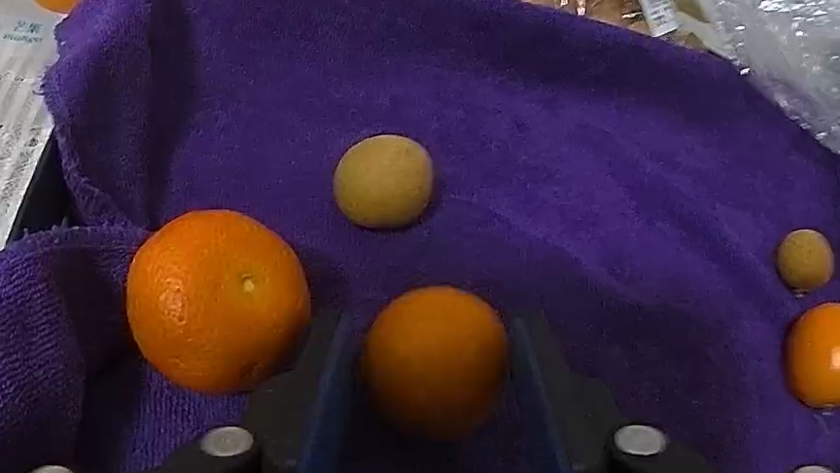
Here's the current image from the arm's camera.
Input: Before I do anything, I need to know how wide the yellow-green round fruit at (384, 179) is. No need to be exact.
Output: 3 cm.
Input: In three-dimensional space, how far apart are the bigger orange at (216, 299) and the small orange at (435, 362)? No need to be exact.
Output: 4 cm.
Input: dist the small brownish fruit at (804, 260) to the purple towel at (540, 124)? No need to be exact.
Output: 12 cm.
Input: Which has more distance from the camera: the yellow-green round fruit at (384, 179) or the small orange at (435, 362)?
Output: The yellow-green round fruit.
